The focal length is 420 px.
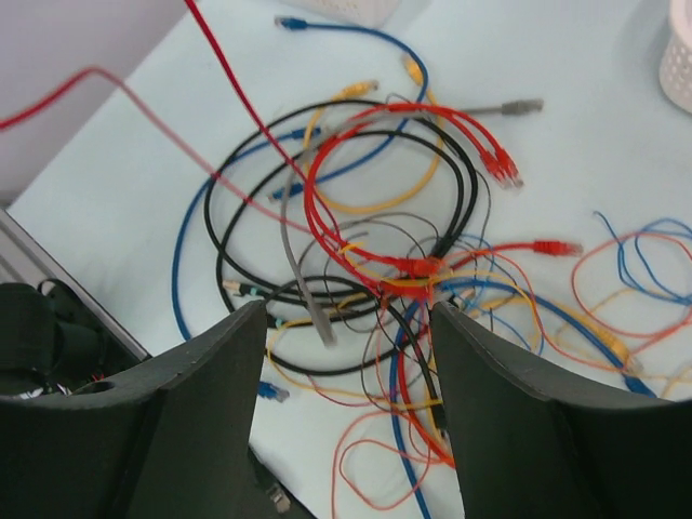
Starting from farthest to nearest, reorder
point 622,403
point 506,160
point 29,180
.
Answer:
point 29,180, point 506,160, point 622,403

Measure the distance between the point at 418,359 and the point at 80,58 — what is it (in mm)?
610

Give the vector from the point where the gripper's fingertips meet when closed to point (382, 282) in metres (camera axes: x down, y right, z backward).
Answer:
(0.003, 0.032, -0.261)

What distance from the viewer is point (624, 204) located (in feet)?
1.335

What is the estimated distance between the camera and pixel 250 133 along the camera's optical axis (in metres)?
0.521

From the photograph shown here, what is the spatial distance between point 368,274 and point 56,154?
52.6cm

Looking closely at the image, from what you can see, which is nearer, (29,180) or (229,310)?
(229,310)

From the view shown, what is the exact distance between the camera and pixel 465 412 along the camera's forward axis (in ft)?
0.346

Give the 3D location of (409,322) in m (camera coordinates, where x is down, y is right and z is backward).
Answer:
(0.057, 0.055, -0.401)

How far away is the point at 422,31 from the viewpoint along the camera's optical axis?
0.520m

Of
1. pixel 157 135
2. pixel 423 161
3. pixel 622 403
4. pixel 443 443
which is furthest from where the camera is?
pixel 157 135

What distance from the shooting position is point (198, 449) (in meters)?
0.084

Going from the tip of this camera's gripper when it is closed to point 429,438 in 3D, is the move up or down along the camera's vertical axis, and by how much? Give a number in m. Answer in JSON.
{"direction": "down", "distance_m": 0.138}

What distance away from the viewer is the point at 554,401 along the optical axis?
64 millimetres

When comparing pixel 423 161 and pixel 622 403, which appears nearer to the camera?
pixel 622 403

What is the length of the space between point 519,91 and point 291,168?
270 millimetres

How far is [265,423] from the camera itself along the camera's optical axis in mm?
410

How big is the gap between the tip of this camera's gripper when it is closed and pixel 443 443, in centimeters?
27.4

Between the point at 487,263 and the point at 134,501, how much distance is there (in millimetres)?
388

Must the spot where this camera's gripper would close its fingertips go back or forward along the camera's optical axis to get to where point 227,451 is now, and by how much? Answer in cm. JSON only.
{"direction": "back", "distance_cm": 4.6}

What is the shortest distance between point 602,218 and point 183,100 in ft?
1.720

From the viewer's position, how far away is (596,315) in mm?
382

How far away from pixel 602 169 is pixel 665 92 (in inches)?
4.05

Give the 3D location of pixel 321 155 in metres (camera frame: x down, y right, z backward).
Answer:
(-0.118, -0.032, -0.467)

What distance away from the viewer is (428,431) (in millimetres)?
375

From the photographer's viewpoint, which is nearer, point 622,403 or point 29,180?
point 622,403

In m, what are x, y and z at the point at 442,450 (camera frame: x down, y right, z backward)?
(0.163, 0.080, -0.365)
